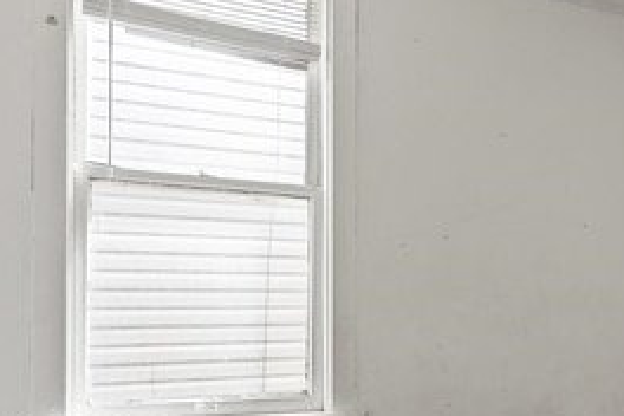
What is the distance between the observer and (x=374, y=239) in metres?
2.85

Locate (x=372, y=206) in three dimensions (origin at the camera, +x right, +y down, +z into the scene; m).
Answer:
(0.24, 0.00, 2.86)

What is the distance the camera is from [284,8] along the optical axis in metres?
2.91

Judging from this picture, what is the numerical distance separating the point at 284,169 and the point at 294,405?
2.86ft

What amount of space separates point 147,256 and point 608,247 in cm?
197

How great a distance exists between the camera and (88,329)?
2.54m

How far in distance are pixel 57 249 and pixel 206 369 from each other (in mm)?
619

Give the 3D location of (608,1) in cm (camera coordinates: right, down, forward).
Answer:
(134, -93, 330)

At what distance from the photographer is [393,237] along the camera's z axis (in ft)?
9.43

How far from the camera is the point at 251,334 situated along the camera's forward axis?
8.91 ft

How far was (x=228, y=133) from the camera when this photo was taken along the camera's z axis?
2775 millimetres

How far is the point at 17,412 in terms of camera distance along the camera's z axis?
2404 mm

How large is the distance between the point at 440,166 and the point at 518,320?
726 millimetres

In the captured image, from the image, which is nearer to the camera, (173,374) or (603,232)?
(173,374)

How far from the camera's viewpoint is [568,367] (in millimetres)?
3057

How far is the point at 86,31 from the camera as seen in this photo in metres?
2.68

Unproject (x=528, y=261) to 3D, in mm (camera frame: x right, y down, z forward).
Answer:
(927, 227, 3068)

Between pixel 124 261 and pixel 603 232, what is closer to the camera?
pixel 124 261

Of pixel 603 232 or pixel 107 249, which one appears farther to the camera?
pixel 603 232

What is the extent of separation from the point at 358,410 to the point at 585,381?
1.08m

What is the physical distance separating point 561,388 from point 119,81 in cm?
210
